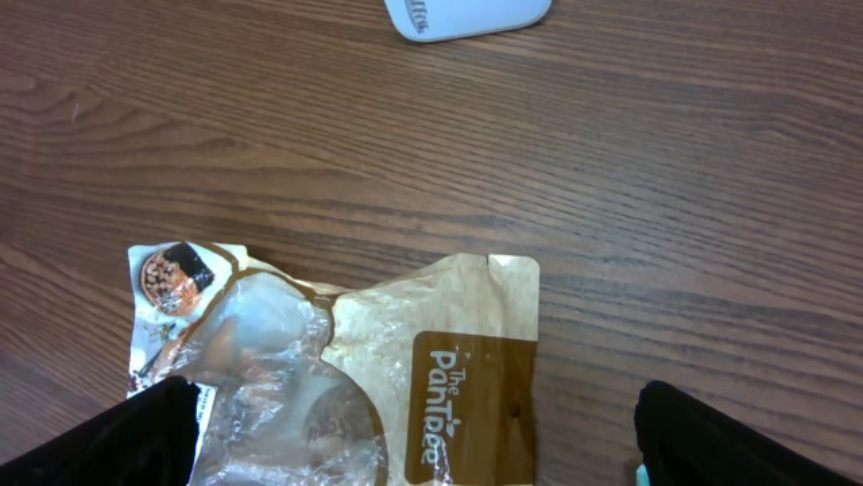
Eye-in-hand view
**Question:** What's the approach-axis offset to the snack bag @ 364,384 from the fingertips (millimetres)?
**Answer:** 89

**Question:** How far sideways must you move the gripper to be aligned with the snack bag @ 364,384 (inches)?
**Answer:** 1.2 to the left

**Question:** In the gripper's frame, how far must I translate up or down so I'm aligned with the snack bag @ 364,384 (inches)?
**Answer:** 3.0 down

